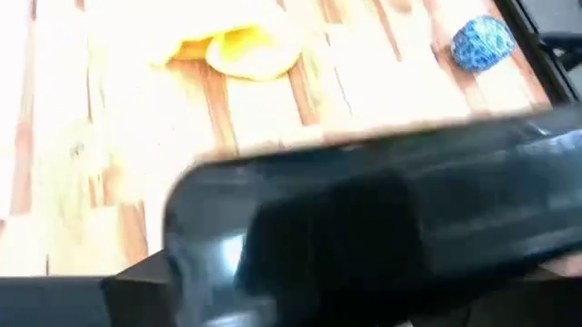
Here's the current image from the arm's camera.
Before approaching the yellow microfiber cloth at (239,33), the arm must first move 6.7 cm to the left and 7.7 cm up.
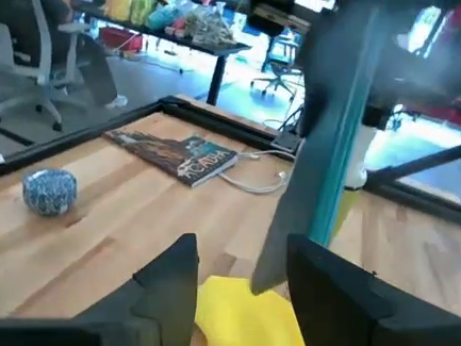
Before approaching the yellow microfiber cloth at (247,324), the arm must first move 2.4 cm to the right and 19.4 cm down.
